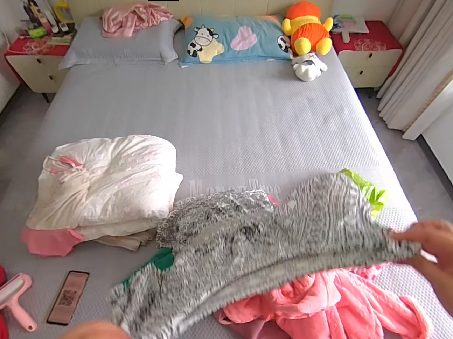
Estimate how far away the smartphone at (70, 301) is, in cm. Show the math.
Opposite edges: (80, 271), (56, 324)
True size across the line of sight ≈ 20.1 cm
Size in pixels = √((80 − 56)² + (324 − 271)²) = 58 px
Focal length ≈ 240 px
Depth = focal length × true size / size in pixels = 240 × 20.1 / 58 = 83.2 cm
